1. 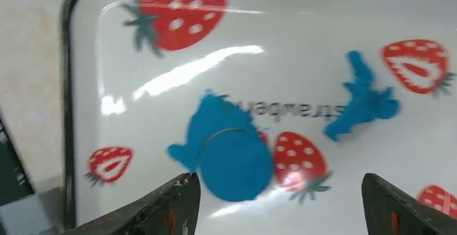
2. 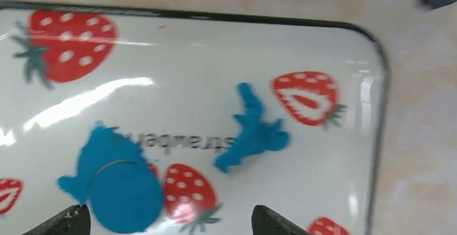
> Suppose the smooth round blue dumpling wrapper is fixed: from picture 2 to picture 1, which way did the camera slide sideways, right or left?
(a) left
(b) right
a
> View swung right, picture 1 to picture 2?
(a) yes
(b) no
a
